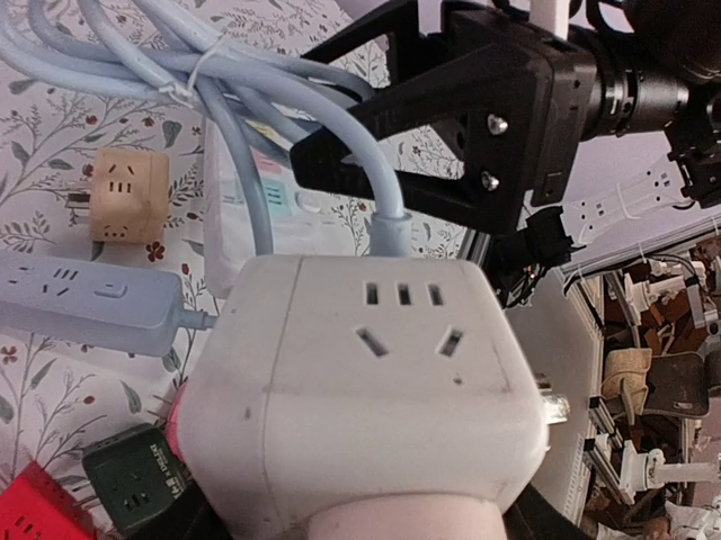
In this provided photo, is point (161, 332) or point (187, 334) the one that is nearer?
point (161, 332)

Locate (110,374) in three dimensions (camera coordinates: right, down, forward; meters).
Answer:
(-0.180, 0.080, 0.234)

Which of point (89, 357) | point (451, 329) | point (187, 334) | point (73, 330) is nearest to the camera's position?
point (451, 329)

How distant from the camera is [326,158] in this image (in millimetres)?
116

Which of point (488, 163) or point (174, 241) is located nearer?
point (488, 163)

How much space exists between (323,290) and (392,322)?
0.016m

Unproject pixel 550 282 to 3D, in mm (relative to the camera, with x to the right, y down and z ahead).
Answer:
(412, 39, 751)

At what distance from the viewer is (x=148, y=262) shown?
278 mm

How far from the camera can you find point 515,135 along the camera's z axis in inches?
4.07

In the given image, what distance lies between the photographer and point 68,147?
9.94 inches

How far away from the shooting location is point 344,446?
4.8cm

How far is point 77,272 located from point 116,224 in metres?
0.071

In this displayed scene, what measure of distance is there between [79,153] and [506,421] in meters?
0.352

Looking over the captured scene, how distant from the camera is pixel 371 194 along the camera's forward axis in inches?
4.99

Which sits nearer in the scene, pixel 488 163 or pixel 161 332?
pixel 488 163

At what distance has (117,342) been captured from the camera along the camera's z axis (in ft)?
0.556

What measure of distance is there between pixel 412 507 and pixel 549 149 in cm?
11.0

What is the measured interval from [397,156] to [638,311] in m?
1.232

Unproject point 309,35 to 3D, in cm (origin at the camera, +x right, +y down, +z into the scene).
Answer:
(-7.2, -34.2, 50.1)

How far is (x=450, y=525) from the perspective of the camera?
0.044 metres

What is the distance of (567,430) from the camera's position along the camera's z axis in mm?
634

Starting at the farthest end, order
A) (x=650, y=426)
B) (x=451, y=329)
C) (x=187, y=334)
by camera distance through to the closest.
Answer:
(x=650, y=426) → (x=187, y=334) → (x=451, y=329)

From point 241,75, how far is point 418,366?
0.101 m
